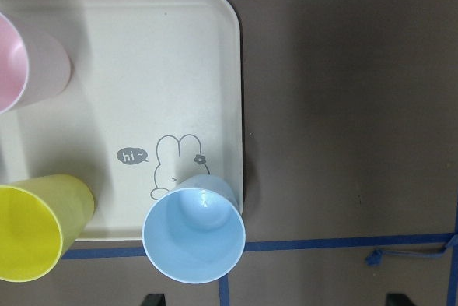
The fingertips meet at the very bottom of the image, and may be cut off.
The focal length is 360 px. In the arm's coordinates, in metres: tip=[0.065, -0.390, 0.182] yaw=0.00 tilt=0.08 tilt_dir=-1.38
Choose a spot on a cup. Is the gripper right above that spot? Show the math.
Cup: at (194, 230)
Spot straight below the gripper: (261, 193)
Gap right in the picture: about -0.065 m
Gap up in the picture: about -0.032 m
Picture right, in the arm's axes = (cos(yaw), sin(yaw)) = (cos(0.00), sin(0.00)) = (1.000, 0.000)
Picture up, in the arm's axes = (-sin(yaw), cos(yaw)) = (0.000, 1.000)
Move = gap right * picture right + gap up * picture up = -0.065 * (1.000, 0.000) + (-0.032) * (0.000, 1.000) = (-0.065, -0.032) m
Target = tip + move = (0.065, -0.390) + (-0.065, -0.032) = (0.000, -0.422) m
Distance to move = sqrt((-0.065)^2 + (-0.032)^2) = 0.072 m
Lined up (within 0.02 m)? 0.072 >= 0.02, so no
